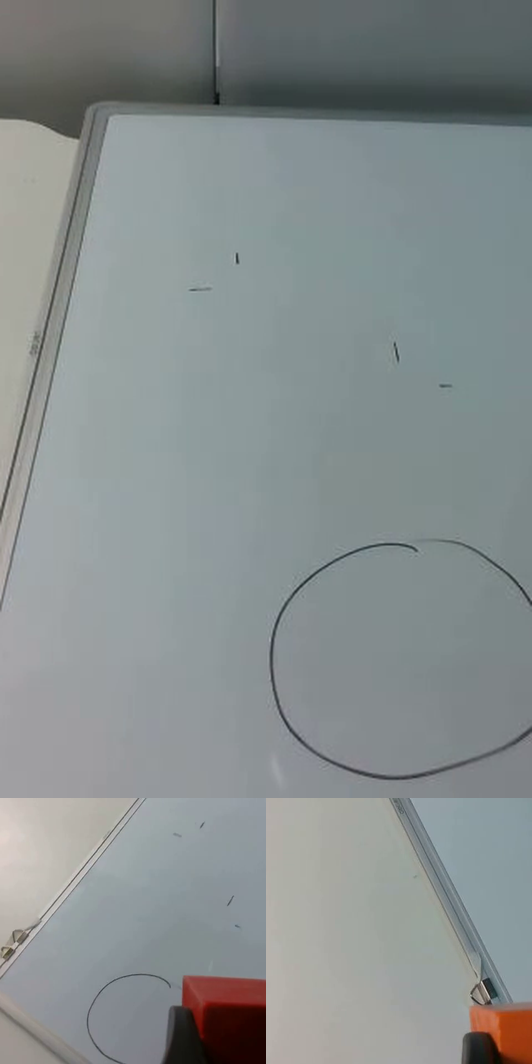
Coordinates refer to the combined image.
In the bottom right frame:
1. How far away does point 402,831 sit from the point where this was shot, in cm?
45.8 cm
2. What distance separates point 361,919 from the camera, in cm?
42.5 cm
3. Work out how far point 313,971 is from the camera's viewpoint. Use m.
0.407 m
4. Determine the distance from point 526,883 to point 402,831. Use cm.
13.5 cm
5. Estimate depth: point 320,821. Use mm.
469 mm
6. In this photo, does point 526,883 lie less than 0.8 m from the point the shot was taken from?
yes
